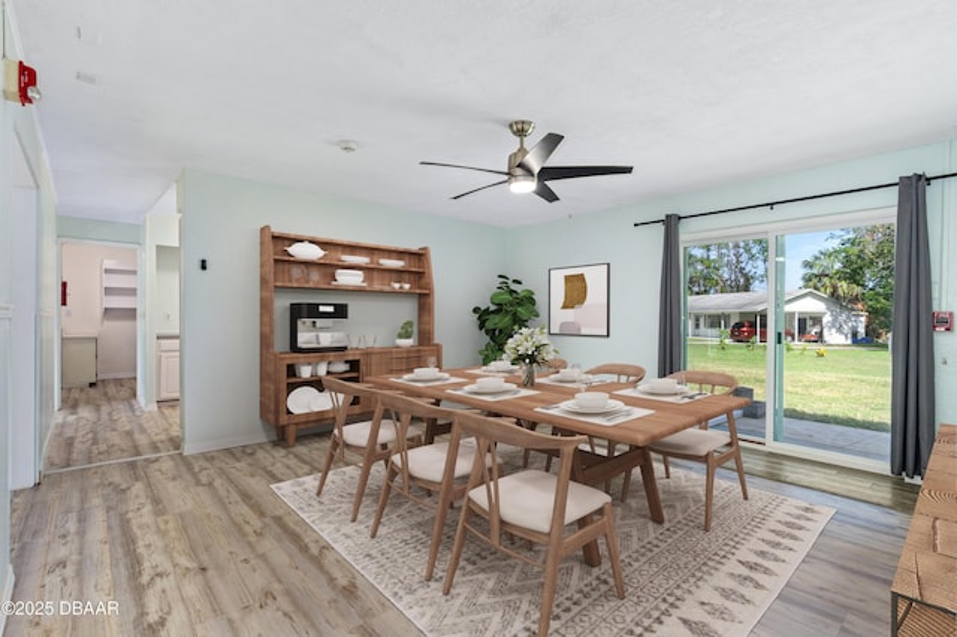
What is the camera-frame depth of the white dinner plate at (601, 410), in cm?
227.3
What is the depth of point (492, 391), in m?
2.845
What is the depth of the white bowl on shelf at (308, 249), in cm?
460.4
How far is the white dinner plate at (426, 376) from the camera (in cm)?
336.7
